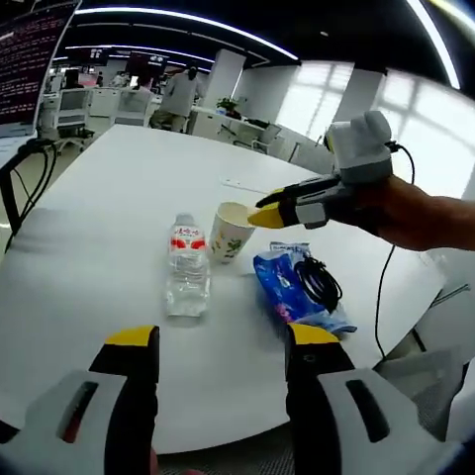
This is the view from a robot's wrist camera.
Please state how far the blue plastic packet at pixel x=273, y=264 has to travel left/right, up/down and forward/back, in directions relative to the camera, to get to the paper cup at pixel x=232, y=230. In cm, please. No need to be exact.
7 centimetres to the left, 6 centimetres up, 4 centimetres back
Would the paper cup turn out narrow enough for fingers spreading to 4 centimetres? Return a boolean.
false
